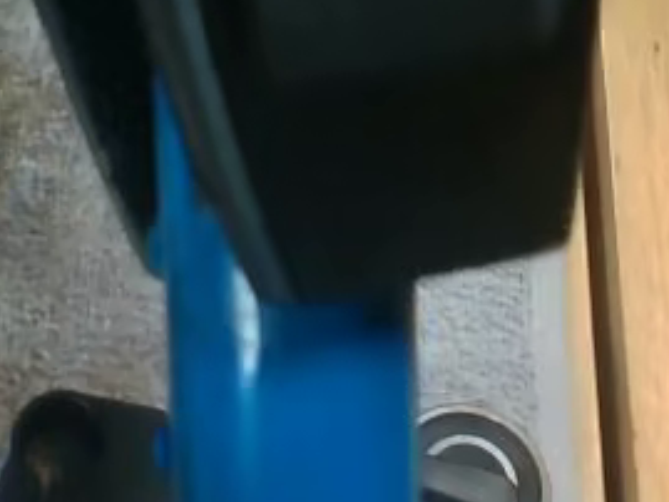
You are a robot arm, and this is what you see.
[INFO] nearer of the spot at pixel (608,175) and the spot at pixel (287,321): the spot at pixel (287,321)
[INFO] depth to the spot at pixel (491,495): 27.5 cm
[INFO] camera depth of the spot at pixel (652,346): 31.4 cm
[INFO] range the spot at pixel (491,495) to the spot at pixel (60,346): 8.8 cm
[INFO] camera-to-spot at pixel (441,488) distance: 27.4 cm
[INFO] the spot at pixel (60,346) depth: 29.6 cm
